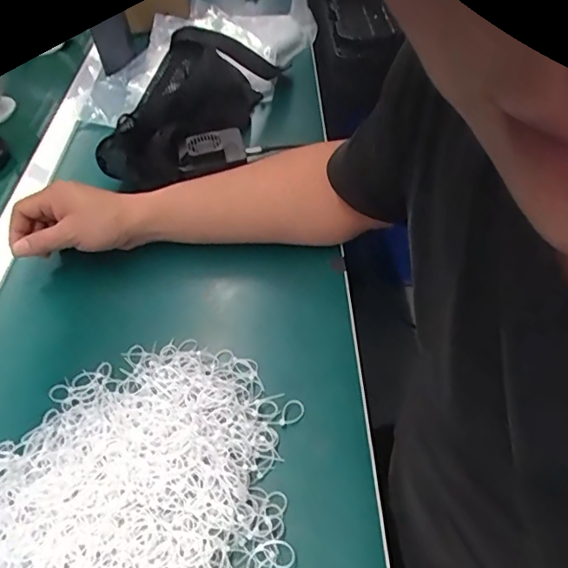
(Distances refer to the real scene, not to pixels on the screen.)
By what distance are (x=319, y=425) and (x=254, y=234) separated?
0.21 meters

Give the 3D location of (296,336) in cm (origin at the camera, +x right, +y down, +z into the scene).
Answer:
(1.1, 4.7, 47.5)

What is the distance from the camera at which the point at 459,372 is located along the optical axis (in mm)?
292

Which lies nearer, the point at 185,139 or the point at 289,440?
the point at 289,440

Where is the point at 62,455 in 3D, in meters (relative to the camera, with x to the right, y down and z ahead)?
(-0.154, 0.119, 0.369)

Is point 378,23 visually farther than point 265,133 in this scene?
Yes

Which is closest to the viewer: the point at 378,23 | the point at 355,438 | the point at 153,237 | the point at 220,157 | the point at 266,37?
the point at 355,438

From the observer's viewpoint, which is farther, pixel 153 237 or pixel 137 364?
pixel 153 237

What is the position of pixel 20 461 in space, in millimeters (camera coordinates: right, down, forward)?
(-187, 126, 377)

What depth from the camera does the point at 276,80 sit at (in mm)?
786

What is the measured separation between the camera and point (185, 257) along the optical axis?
52.3cm

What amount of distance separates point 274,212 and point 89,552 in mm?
328

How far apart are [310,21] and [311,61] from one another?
12.1 cm

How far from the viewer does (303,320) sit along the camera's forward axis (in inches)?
19.27

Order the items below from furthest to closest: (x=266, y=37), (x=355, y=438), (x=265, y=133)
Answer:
(x=266, y=37) > (x=265, y=133) > (x=355, y=438)

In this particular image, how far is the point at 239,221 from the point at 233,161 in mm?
107

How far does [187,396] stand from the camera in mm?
406

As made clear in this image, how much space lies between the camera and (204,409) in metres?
0.40

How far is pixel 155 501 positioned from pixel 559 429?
249 millimetres

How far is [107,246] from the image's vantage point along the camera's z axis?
50.2cm

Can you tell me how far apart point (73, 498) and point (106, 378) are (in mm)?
113

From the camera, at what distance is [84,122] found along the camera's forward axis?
2.432 ft

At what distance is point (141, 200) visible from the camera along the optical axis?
1.628 ft
